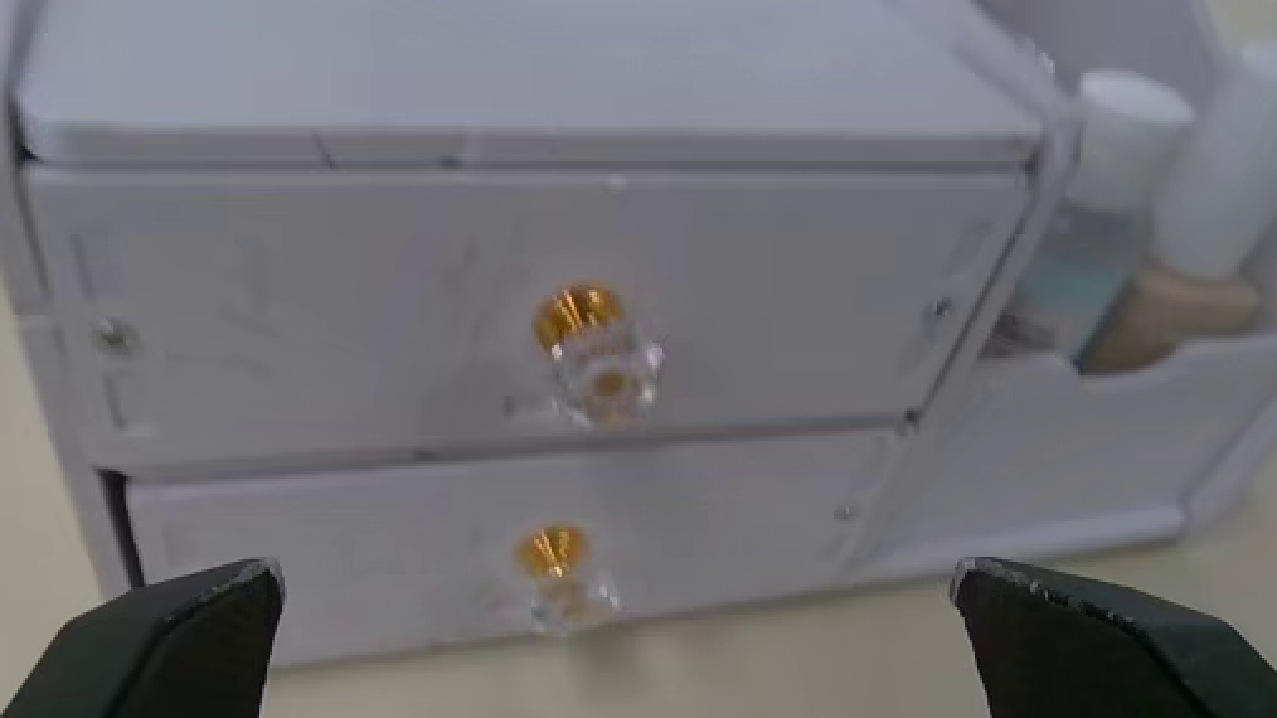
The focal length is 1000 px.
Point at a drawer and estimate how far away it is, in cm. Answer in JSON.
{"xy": [255, 316], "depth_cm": 14.1}
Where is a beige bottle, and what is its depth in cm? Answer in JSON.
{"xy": [1172, 303], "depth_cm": 22.9}
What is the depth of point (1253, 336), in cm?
23.5
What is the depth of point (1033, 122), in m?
0.170
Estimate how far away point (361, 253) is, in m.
0.138
